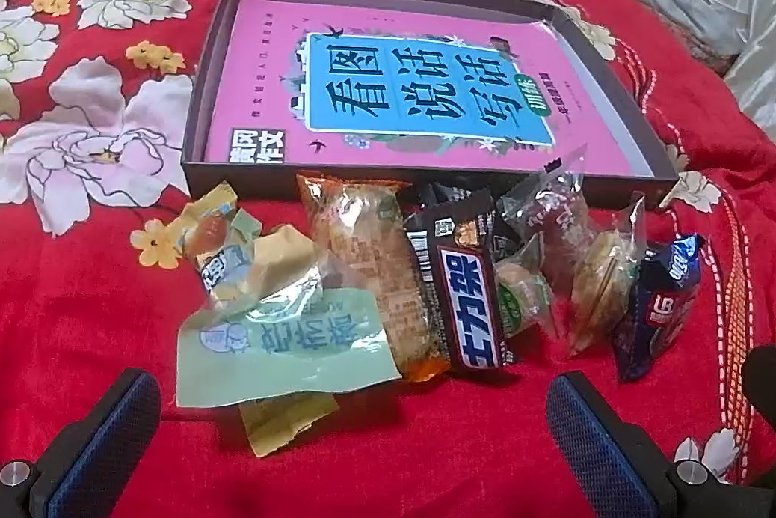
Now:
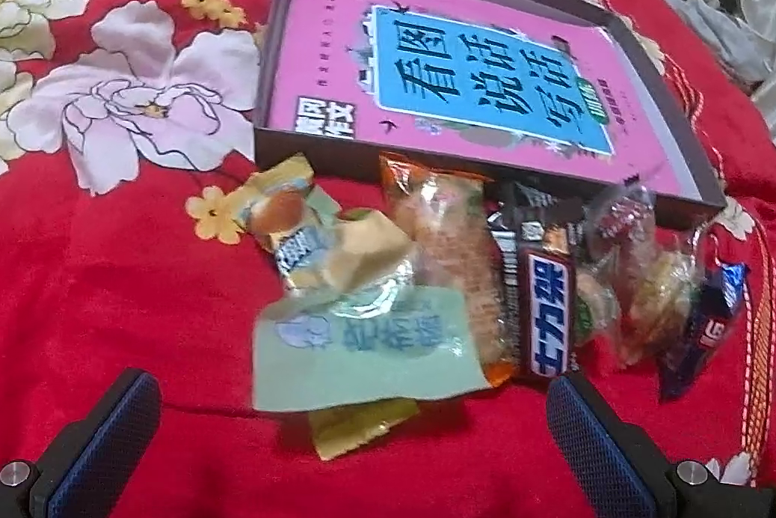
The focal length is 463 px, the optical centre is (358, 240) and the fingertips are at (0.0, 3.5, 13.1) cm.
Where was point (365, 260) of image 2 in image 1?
[272, 269]
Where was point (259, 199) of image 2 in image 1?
[192, 226]
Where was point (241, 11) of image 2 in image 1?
[180, 56]
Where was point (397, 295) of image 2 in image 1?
[308, 299]
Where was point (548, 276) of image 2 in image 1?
[462, 269]
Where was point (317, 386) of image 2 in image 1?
[237, 386]
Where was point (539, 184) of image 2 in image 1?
[465, 182]
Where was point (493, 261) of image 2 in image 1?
[410, 261]
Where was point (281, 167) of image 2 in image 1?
[209, 195]
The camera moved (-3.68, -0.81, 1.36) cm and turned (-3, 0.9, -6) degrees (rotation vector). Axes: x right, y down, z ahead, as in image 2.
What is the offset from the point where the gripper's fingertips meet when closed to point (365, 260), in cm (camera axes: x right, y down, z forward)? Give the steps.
In image 1: (272, 269)
Lens distortion: small
Without the rotation = (272, 269) rotated by (3, -0.9, 6) degrees = (263, 235)
Parallax in x = 263 - 365 = -102 px
Pixels from centre = 263 - 358 = -95 px
Depth = (focal length · move right - pixels from centre · move ahead) / parallax = (463 · (-3.68) - (-95) · 1.36) / (-102) = (-1703.84 - (-129.2)) / (-102) = -1574.64 / (-102) = 15.4 cm
Right of the camera = (x - centre x) · depth / focal length = (365 - 358) · 15.4 / 463 = 0.2 cm
Down from the camera = (y - centre y) · depth / focal length = (260 - 240) · 15.4 / 463 = 0.7 cm
Offset = (right, down, depth) - fingertips = (0.2, 0.7, 15.4) - (0.0, 3.5, 13.1) = (0.2, -2.8, 2.3) cm
Between the fingers? no
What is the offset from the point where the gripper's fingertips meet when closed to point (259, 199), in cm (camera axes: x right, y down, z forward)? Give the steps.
In image 1: (192, 226)
Lens distortion: too large to triangulate
Depth by eye ≈ 18.6 cm
Right of the camera = (x - centre x) · depth / focal length = (259 - 358) · 18.6 / 463 = -4.0 cm
Down from the camera = (y - centre y) · depth / focal length = (199 - 240) · 18.6 / 463 = -1.6 cm
Offset = (right, down, depth) - fingertips = (-4.0, -1.6, 18.6) - (0.0, 3.5, 13.1) = (-4.0, -5.1, 5.5) cm
Between the fingers? no
